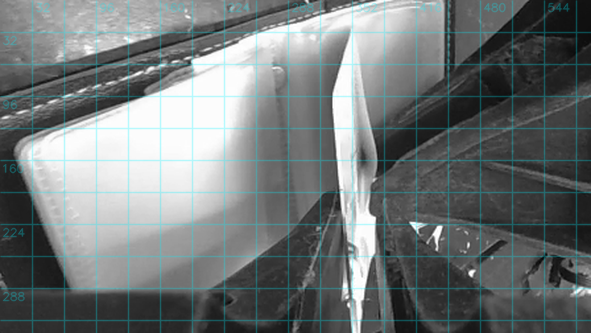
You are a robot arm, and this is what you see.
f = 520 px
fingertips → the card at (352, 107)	2.9 cm
